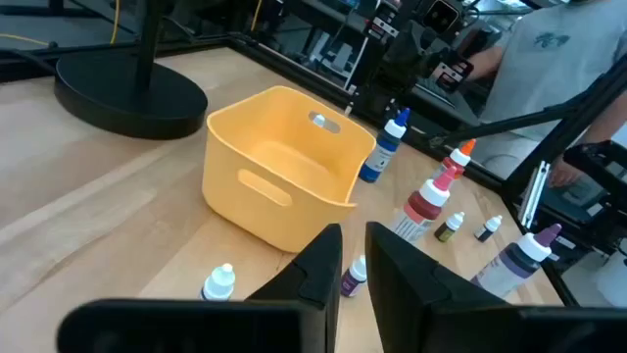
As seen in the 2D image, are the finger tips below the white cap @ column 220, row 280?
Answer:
No.
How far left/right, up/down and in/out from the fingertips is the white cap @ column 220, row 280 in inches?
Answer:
2.7 inches left, then 2.7 inches down, then 2.6 inches forward.
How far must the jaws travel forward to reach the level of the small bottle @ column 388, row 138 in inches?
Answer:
Approximately 13.4 inches.
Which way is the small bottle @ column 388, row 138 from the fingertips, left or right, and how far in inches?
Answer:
3.5 inches right.
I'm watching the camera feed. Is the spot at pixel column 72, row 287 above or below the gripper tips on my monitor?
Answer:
Below.
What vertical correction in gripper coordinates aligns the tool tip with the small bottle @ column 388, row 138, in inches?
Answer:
1.7 inches down.
